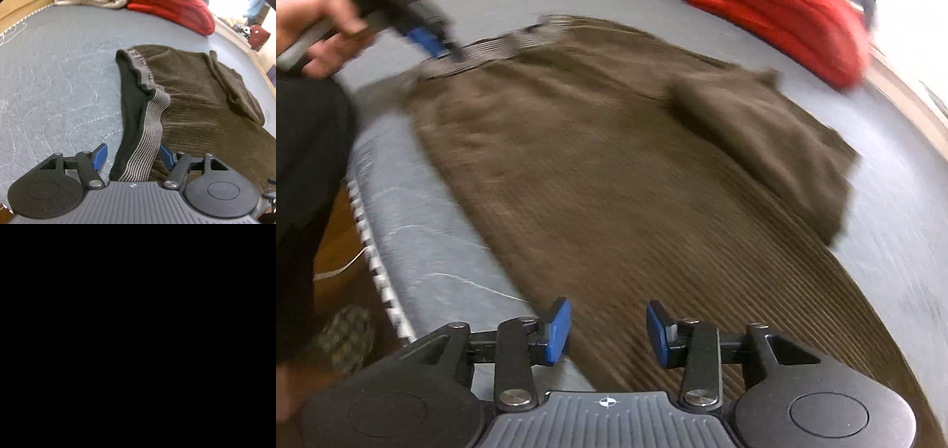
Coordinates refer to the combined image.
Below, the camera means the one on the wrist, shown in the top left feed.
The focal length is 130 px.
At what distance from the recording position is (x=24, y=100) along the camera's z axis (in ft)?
0.633

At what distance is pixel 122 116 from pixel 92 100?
0.063m

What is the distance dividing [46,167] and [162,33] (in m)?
0.613

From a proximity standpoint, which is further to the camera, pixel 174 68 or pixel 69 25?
pixel 69 25

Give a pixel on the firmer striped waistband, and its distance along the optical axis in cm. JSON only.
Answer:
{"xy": [150, 124], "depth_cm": 18.7}

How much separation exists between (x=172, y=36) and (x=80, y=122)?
53.7cm

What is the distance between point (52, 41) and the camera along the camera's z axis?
1.012 ft

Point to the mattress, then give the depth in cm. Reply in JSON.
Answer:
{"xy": [51, 77], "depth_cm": 23.5}

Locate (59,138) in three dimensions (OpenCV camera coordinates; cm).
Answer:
(-11.9, 3.8, 17.9)

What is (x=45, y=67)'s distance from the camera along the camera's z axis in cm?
24.6

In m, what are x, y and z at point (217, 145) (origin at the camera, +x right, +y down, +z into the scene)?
(0.173, 0.064, 0.224)

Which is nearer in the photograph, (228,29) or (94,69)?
(94,69)

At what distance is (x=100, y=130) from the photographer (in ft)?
0.668

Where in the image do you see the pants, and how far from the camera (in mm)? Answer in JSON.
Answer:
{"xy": [198, 107], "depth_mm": 251}

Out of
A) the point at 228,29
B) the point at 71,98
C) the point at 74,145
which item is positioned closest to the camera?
the point at 74,145

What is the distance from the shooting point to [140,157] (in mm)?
161

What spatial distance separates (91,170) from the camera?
74 mm

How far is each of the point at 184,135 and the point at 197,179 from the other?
158mm

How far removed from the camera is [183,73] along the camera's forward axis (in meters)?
0.313

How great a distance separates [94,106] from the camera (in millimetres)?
223
